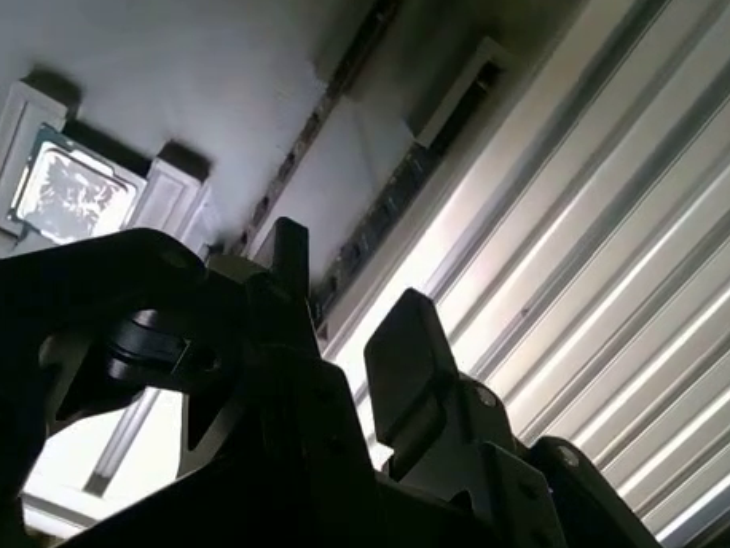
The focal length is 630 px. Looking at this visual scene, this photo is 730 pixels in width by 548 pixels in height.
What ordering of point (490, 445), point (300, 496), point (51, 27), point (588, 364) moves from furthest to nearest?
point (588, 364) → point (51, 27) → point (490, 445) → point (300, 496)

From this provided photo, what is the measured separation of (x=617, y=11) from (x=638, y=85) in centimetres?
2.5

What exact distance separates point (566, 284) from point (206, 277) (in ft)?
0.589

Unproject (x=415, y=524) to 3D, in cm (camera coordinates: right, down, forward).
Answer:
(0.6, 3.2, 8.0)

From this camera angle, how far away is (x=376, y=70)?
20.4 centimetres

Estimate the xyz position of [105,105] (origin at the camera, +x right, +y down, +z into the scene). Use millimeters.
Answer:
(-85, -55, 203)

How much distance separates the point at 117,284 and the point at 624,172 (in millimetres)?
195

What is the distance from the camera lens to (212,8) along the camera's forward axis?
0.635 feet

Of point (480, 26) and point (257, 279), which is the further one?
point (480, 26)

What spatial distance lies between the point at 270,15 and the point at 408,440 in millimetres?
139

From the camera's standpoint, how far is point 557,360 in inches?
10.59

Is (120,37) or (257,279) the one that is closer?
(257,279)

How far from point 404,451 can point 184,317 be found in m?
0.052

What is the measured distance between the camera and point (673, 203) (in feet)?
0.789

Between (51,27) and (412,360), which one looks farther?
(51,27)

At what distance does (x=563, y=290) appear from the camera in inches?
10.01

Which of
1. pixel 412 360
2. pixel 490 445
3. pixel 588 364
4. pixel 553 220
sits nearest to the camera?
pixel 490 445

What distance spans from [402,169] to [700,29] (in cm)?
10.5

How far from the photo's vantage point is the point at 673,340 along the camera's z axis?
0.268m

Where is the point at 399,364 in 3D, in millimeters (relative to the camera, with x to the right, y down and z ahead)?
(7, 20, 137)

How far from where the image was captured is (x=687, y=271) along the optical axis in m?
0.253

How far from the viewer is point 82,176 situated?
0.202 meters

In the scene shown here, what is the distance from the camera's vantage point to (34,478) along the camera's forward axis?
0.918 feet
